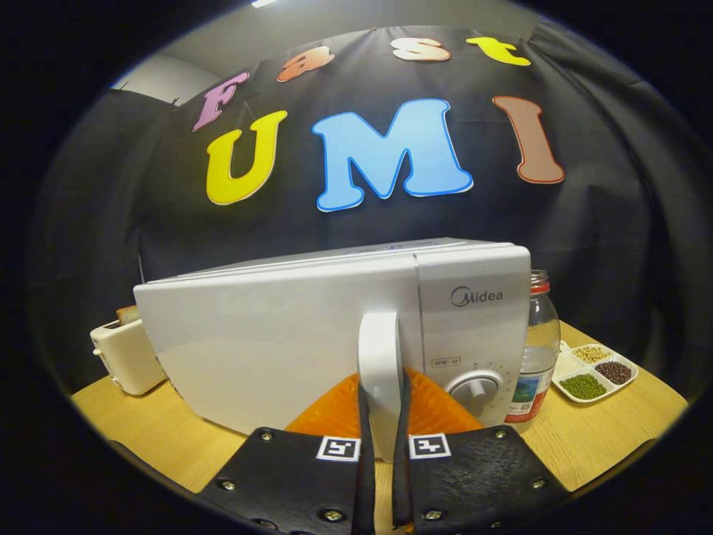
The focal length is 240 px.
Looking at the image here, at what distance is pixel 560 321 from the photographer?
396mm

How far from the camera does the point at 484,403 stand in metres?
0.127

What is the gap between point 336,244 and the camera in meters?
0.524

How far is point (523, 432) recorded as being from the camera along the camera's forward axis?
6.31 inches

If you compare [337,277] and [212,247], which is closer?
[337,277]

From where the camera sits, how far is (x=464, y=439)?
0.191 feet

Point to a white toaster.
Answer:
[125, 356]

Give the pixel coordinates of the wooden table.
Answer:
(607, 431)

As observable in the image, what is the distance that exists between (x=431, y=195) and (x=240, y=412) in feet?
1.654

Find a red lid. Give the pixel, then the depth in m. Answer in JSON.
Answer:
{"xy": [541, 290], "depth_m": 0.154}

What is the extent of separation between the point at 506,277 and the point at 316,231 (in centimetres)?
46.1

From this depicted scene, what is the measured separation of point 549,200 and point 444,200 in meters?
0.251

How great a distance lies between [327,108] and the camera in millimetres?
507

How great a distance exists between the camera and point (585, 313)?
1.249 feet

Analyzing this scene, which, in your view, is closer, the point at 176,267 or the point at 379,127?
the point at 379,127

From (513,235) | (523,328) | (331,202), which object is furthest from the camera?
(331,202)

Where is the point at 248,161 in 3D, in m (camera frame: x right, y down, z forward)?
(-0.308, -0.336, 0.572)

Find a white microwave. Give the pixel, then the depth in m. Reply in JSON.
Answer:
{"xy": [288, 334], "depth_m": 0.150}

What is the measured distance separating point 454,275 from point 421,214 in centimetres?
37.3

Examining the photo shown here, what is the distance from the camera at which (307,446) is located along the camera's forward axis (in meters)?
0.062

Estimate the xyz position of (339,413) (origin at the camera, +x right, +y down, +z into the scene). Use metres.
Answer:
(-0.010, 0.075, 0.091)
